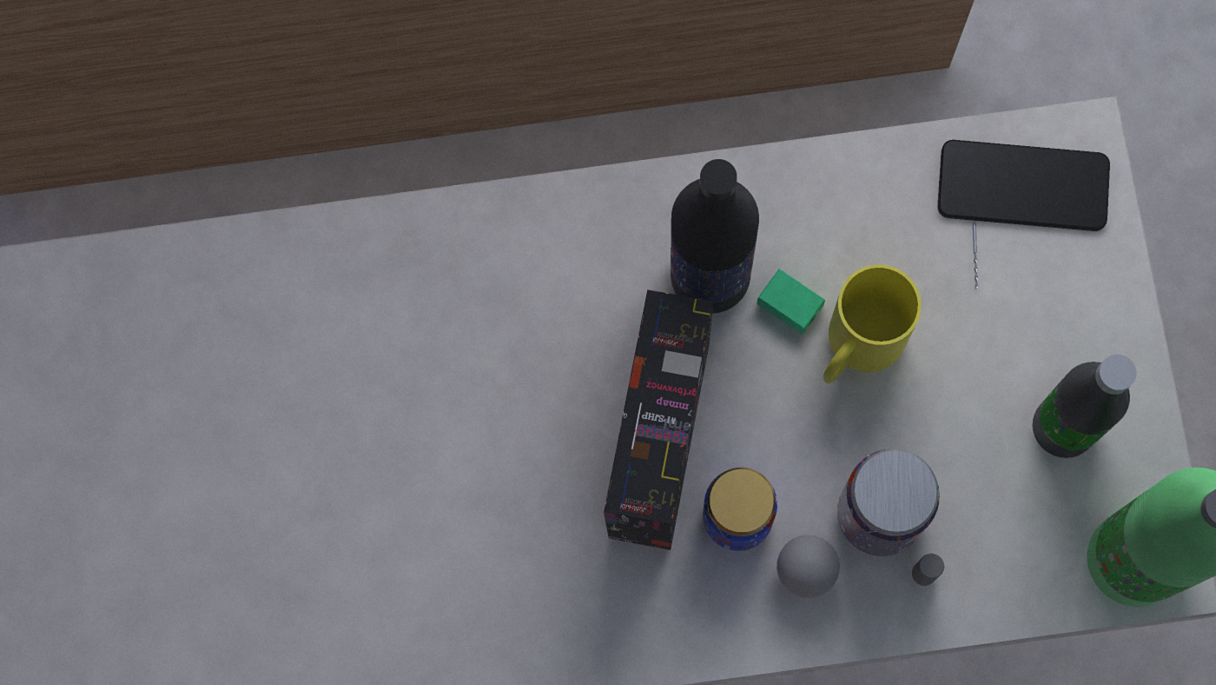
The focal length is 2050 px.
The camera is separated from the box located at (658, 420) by 5.8 ft.
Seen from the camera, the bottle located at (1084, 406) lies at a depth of 5.7 ft.
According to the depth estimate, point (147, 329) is 6.4 ft from the camera.
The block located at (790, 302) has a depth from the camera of 6.3 ft.
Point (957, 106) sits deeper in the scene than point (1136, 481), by 3.2 ft.
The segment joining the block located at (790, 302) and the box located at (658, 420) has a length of 0.8 ft.
